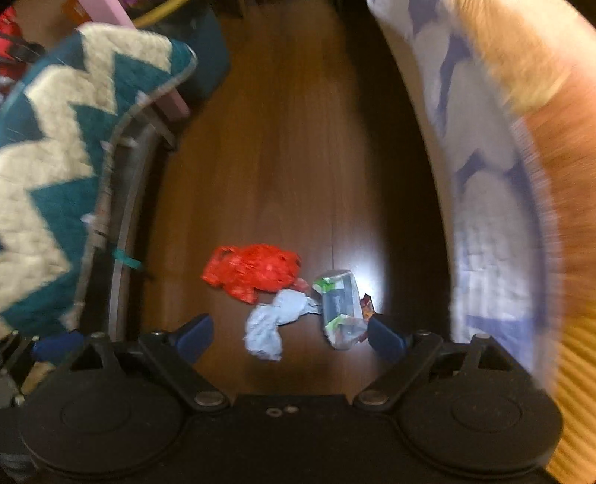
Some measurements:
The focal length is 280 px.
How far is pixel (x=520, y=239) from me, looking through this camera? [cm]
10.9 centimeters
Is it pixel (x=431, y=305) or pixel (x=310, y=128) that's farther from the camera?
Pixel (x=310, y=128)
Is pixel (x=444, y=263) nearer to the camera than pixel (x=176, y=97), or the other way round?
Pixel (x=444, y=263)
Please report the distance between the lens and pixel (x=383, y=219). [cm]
45.9 centimeters
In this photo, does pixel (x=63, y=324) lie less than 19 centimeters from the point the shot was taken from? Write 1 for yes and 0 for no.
0
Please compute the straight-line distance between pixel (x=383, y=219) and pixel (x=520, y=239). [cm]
35.5 centimeters
